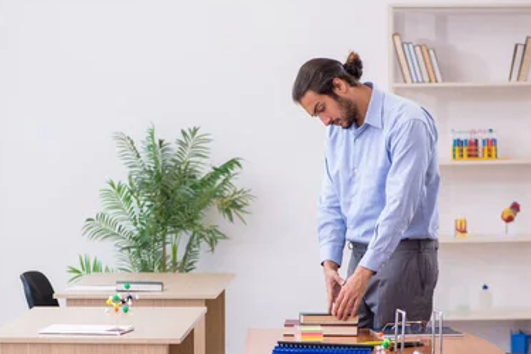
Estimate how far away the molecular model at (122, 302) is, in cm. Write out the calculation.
Endpoints: (105, 302), (134, 302)
Actual span ≈ 12.0 cm
Span in pixels = 134 - 105 = 29 px
Focal length ≈ 1140 px
Depth = focal length · actual span / span in pixels = 1140 · 12.0 / 29 = 471.7 cm
